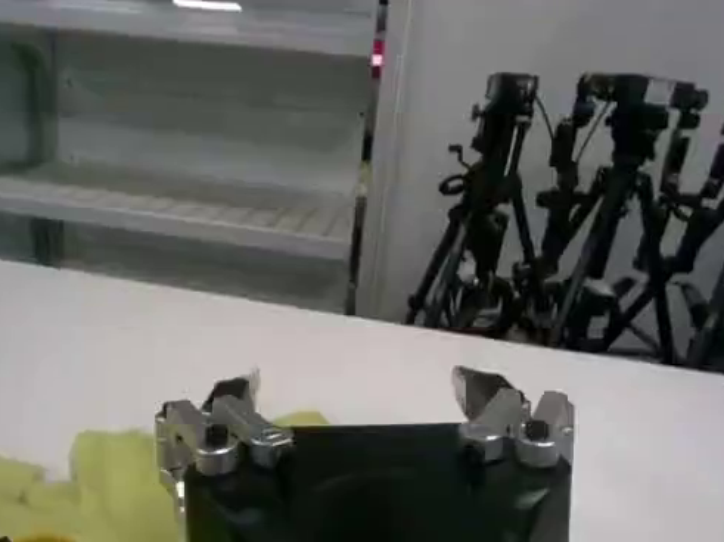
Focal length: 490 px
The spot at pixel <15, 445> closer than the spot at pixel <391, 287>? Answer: Yes
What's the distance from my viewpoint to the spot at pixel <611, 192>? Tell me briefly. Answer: Depth: 99.6cm.
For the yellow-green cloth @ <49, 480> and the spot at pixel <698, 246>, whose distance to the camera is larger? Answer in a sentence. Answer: The farther one is the spot at pixel <698, 246>.
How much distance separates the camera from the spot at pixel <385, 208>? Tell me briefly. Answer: Estimated at 131.9cm.
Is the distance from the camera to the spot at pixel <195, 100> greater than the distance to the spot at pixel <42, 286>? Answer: Yes
